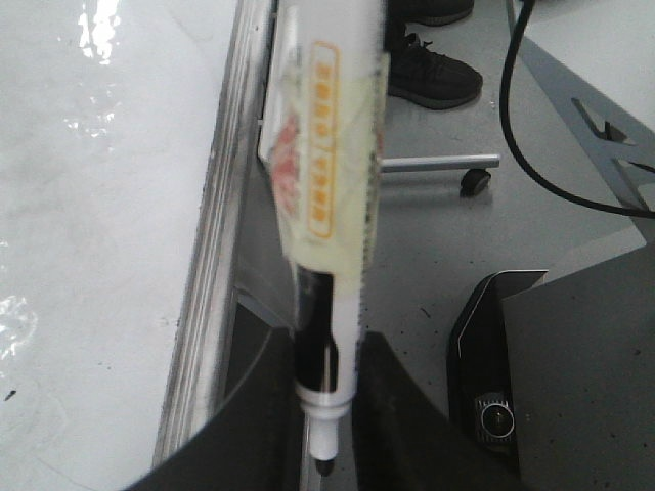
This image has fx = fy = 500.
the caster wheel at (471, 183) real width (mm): 56
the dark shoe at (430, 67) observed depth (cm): 120.8
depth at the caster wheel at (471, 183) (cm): 110.6
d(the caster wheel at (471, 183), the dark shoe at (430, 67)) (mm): 312
